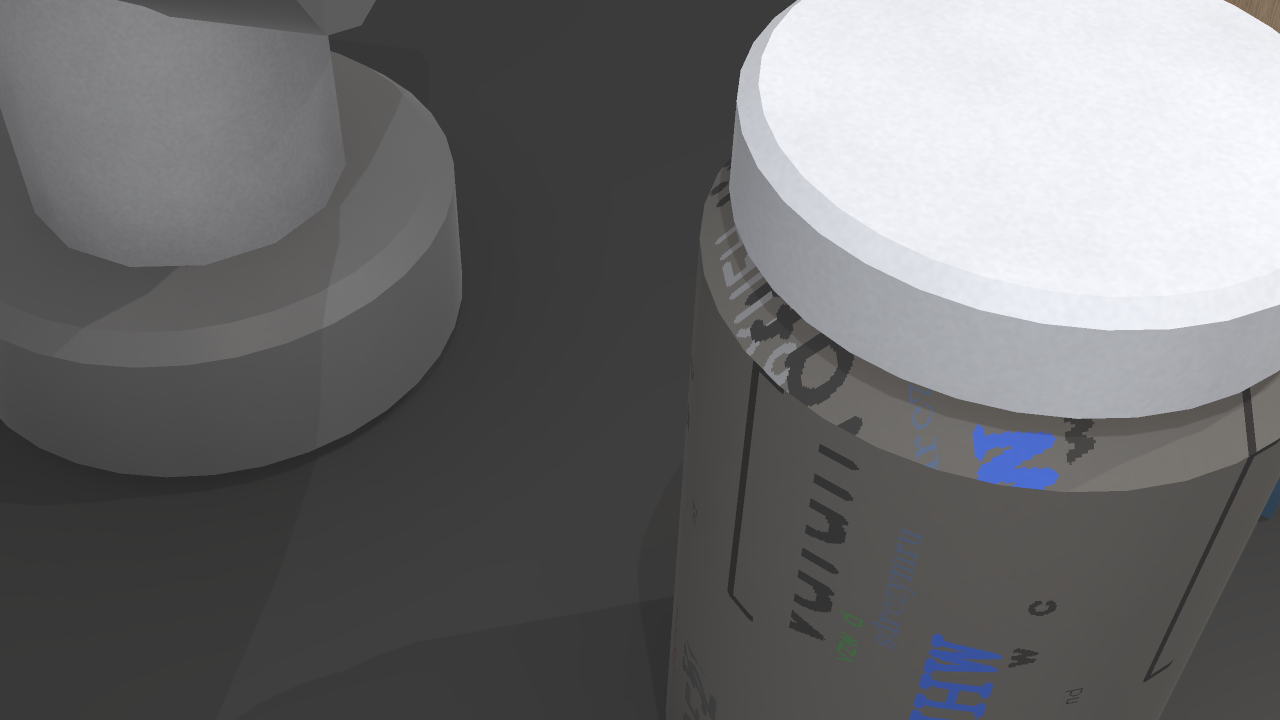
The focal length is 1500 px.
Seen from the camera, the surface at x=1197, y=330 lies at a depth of 129 mm.
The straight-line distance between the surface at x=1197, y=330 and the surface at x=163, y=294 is 175 mm.
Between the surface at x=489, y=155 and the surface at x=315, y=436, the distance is 95 mm.
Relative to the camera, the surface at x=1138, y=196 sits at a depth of 137 mm.
